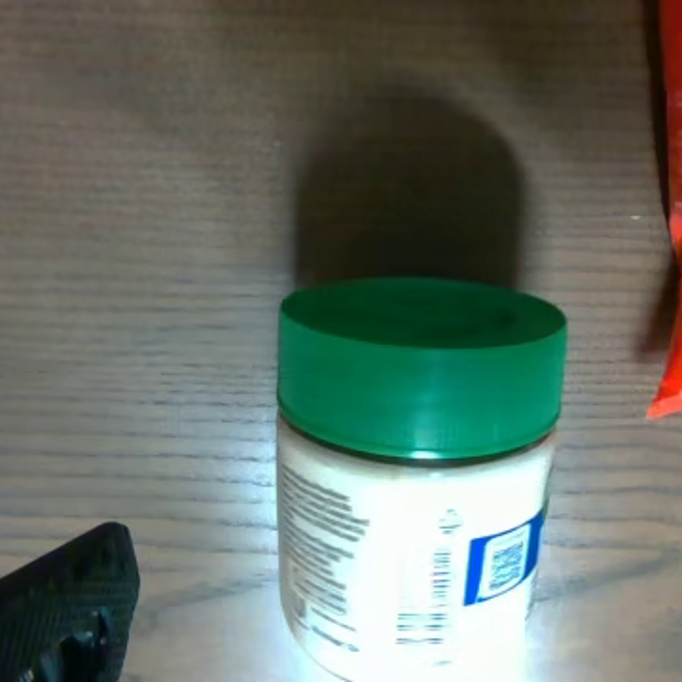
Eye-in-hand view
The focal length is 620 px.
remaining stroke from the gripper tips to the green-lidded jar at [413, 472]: 2.4 centimeters.
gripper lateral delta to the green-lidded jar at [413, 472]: 0.2 centimeters right.
